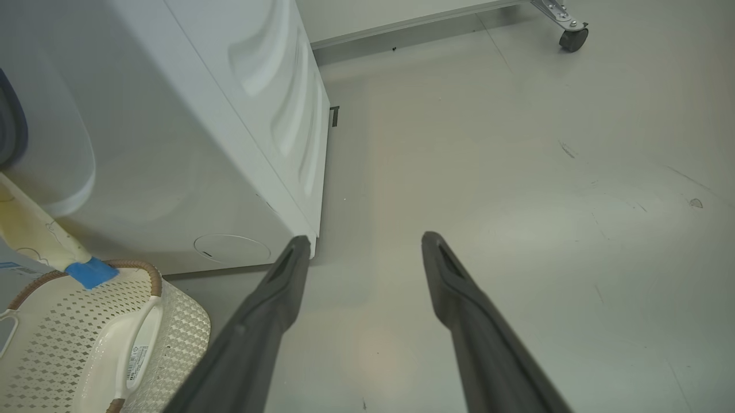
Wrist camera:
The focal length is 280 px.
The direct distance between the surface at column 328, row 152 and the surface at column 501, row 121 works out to 37.6 cm.
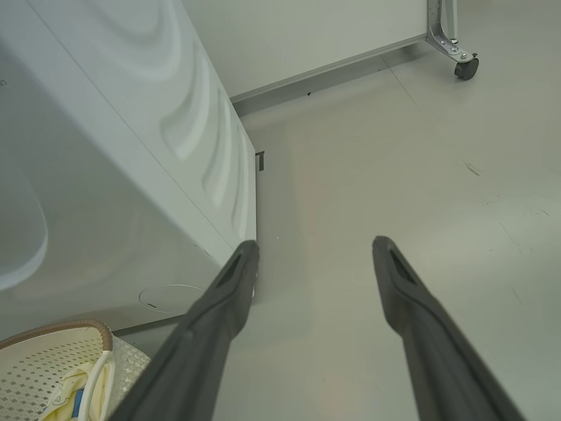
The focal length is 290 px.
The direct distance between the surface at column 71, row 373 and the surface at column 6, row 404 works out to 10.7 cm.
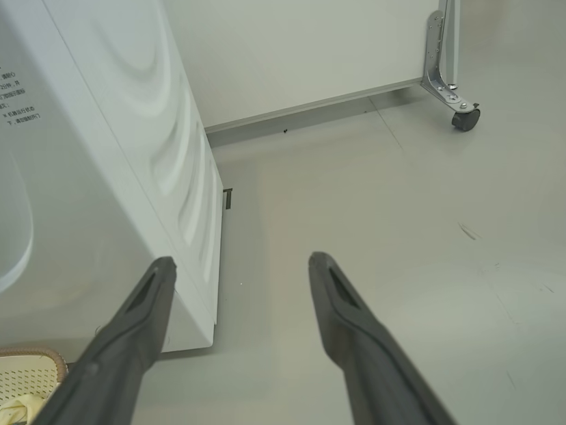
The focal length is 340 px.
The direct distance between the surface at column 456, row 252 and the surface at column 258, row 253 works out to 35.8 cm.
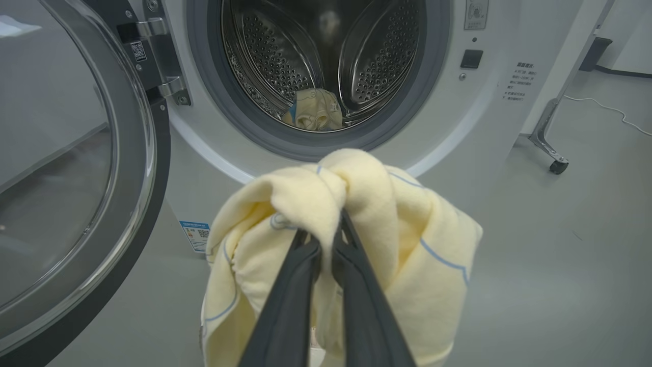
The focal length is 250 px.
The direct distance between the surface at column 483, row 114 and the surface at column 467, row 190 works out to 13.8 cm.
